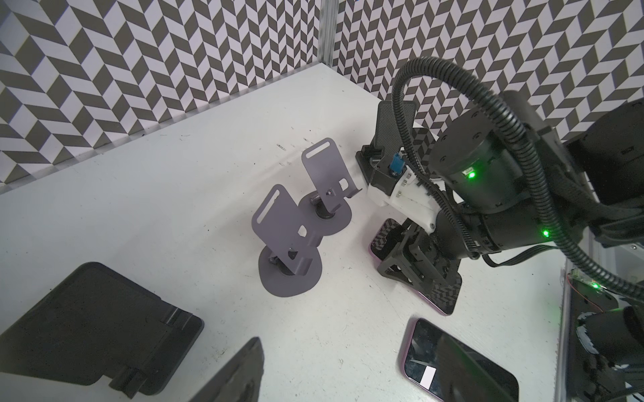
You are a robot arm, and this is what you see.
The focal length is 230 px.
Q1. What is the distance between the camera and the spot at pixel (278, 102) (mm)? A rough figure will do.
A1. 491

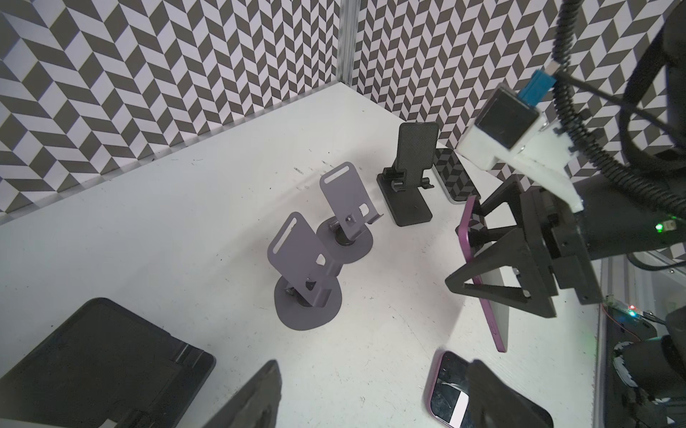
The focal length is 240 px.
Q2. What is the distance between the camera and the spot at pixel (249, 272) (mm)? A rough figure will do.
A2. 327

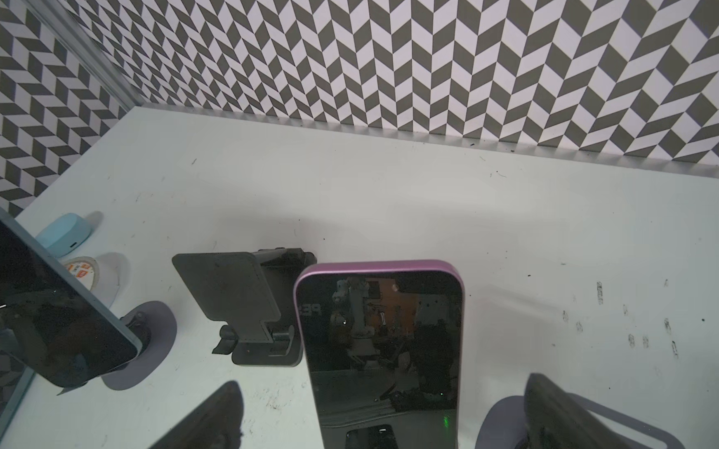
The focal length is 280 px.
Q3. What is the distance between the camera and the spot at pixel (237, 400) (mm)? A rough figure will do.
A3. 88

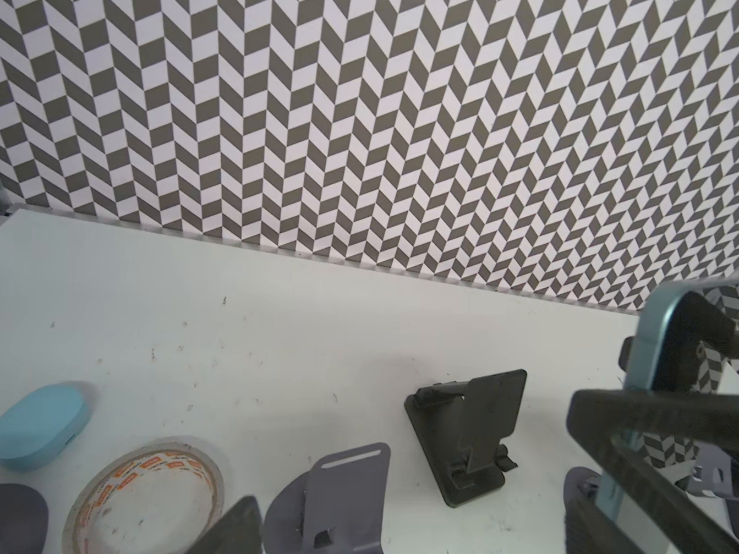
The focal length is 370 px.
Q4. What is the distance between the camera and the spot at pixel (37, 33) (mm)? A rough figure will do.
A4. 426

